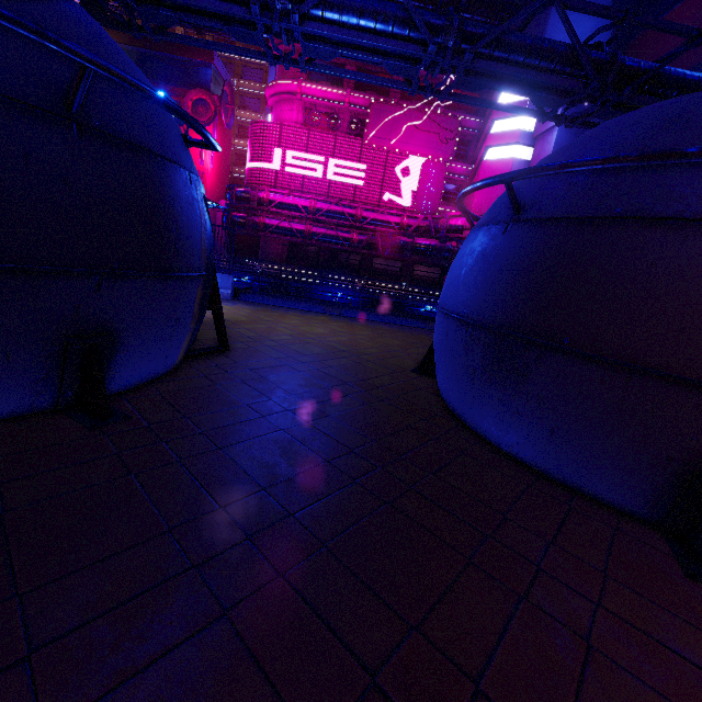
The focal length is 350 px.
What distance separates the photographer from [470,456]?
15.7 ft

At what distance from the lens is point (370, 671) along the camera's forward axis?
81.1 inches

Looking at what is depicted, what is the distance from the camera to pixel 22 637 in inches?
76.5

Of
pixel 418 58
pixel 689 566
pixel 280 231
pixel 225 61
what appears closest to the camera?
pixel 689 566

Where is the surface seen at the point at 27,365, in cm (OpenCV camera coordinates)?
(-344, 16, 374)

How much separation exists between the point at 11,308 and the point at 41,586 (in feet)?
8.57

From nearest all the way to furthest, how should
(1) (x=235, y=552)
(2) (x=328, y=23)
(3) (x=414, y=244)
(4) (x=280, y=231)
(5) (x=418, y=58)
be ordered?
(1) (x=235, y=552) < (2) (x=328, y=23) < (5) (x=418, y=58) < (3) (x=414, y=244) < (4) (x=280, y=231)

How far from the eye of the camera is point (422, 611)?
2482mm

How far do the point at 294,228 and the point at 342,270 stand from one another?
760 cm

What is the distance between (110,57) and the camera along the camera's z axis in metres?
4.38

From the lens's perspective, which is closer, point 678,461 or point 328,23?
point 678,461

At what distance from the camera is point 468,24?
33.0 ft

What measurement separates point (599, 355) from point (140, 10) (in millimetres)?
15097

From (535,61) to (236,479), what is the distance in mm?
13838

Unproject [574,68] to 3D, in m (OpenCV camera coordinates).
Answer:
(6.70, -8.47, 10.53)

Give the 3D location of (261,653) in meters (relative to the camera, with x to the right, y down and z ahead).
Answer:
(-0.53, 1.78, 2.06)

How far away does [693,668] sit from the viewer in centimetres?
240

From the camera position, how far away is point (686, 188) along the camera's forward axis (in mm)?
3580

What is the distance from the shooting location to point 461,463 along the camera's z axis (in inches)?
180

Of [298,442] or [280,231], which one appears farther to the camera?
[280,231]

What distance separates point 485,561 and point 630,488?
2.14 metres

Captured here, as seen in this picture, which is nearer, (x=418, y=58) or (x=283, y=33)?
(x=283, y=33)

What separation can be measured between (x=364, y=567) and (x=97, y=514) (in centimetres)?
219
